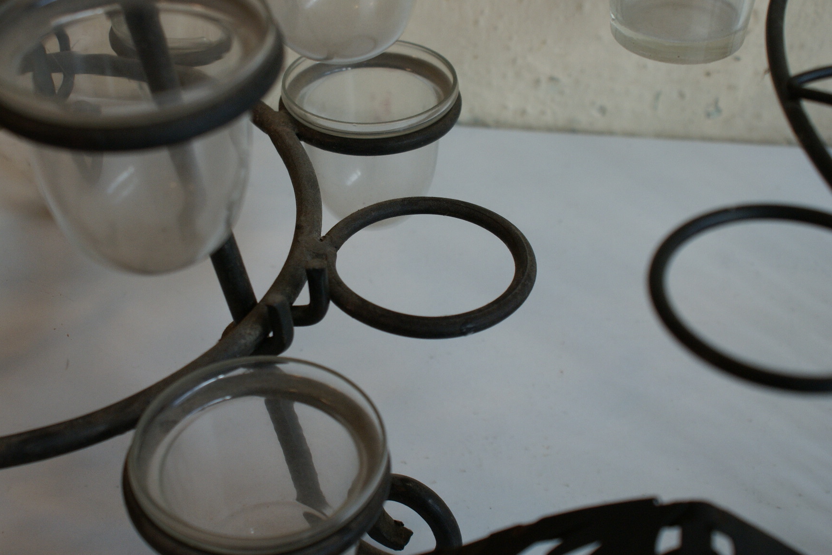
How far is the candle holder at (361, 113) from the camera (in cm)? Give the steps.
Opposite edges: (280, 95), (458, 94)
Real size ≈ 7.1 cm
Size in pixels = √((458 − 280)² + (95 − 94)²) = 178 px
Focal length ≈ 1150 px
Distance from the camera = focal length × real size ÷ size in pixels = 1150 × 7.1 ÷ 178 = 45.9 cm
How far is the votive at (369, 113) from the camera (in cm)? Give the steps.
Opposite edges: (280, 96), (458, 96)
Real size ≈ 7.1 cm
Size in pixels = 458 − 280 = 178 px
Distance from the camera = focal length × real size ÷ size in pixels = 1150 × 7.1 ÷ 178 = 45.9 cm
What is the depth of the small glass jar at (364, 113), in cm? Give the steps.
Opposite edges: (281, 93), (459, 93)
Real size ≈ 7.1 cm
Size in pixels = 459 − 281 = 178 px
Distance from the camera = focal length × real size ÷ size in pixels = 1150 × 7.1 ÷ 178 = 45.9 cm
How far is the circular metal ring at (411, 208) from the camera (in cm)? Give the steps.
Opposite edges: (328, 266), (536, 266)
Real size ≈ 6.7 cm
Size in pixels = 536 − 328 = 208 px
Distance from the camera = focal length × real size ÷ size in pixels = 1150 × 6.7 ÷ 208 = 37.0 cm
